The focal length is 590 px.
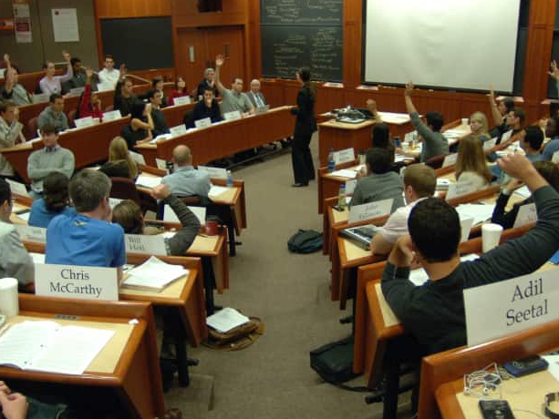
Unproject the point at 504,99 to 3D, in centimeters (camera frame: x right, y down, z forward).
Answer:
(300, -146, 787)

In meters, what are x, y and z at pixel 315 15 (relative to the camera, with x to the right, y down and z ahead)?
(0.75, -4.00, 12.24)

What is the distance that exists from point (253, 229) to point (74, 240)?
3534 millimetres

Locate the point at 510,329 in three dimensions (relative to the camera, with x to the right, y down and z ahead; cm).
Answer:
(76, 40, 194)

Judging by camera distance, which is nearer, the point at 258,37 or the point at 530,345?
the point at 530,345

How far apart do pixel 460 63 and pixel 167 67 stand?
590 cm

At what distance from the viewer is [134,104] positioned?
787 centimetres

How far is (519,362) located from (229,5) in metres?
12.2

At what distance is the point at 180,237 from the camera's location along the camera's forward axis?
11.9 feet

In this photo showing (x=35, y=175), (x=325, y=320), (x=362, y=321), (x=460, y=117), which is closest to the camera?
(x=362, y=321)

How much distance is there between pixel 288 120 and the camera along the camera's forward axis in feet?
32.2

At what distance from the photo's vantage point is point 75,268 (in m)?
2.68

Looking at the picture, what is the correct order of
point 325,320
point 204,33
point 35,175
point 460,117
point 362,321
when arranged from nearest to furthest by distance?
1. point 362,321
2. point 325,320
3. point 35,175
4. point 460,117
5. point 204,33

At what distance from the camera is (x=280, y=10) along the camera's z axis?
41.9 feet

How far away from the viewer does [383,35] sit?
1148 cm

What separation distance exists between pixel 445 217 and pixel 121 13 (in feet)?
36.5

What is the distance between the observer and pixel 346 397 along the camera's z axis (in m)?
3.46

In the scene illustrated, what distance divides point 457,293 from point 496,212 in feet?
5.54

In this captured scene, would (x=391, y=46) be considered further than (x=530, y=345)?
Yes

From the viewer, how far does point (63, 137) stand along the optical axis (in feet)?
25.8

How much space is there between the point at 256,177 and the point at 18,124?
321 centimetres

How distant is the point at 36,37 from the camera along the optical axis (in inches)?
446

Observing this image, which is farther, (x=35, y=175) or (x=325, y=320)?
(x=35, y=175)
